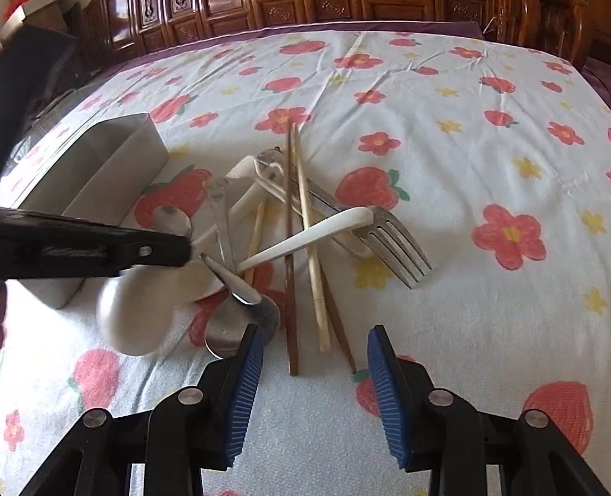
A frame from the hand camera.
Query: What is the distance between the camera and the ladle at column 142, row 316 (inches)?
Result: The ladle at column 142, row 316 is at a depth of 6.0 inches.
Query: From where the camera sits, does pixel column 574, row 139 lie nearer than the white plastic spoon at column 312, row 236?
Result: no
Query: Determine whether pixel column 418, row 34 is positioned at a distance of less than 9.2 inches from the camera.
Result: no
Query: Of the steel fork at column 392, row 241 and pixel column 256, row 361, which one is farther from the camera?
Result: Between pixel column 256, row 361 and the steel fork at column 392, row 241, the one lying at greater depth is the steel fork at column 392, row 241.
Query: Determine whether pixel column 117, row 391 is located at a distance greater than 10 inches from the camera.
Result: no
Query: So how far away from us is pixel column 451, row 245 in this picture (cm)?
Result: From the viewpoint of this photo, pixel column 451, row 245 is 19.3 centimeters away.
